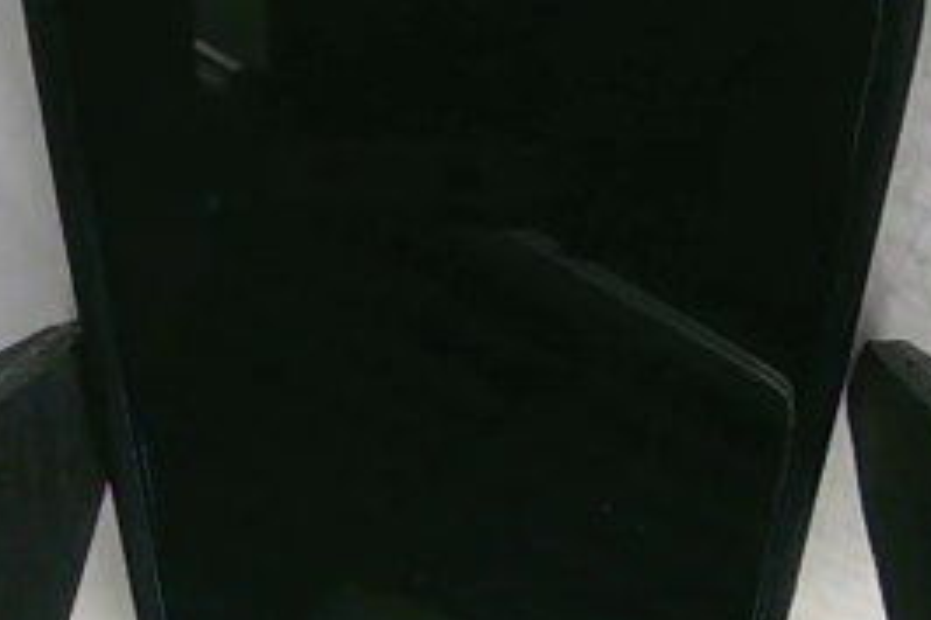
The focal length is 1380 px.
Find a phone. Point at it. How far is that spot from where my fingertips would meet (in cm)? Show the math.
Where the fingertips would meet: pixel (478, 363), depth ~ 14.9 cm
Phone: pixel (474, 117), depth ~ 12.3 cm
Forward = object depth - fingertip depth = 12.3 - 14.9 = -2.6 cm
Right of the fingertips ~ 0.0 cm
Down from the fingertips ~ -2.5 cm
Straight-line distance = sqrt(forward**2 + right**2 + down**2) = sqrt((-2.6)**2 + 0.0**2 + (-2.5)**2) = 3.6 cm
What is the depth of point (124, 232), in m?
0.130
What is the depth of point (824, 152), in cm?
12.5
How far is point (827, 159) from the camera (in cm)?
12.5
